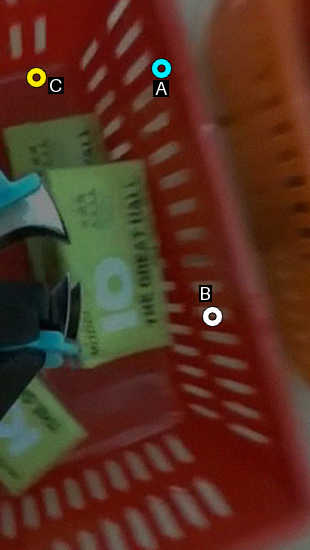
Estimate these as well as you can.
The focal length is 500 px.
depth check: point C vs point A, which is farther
point C
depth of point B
163 mm
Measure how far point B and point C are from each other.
107 mm
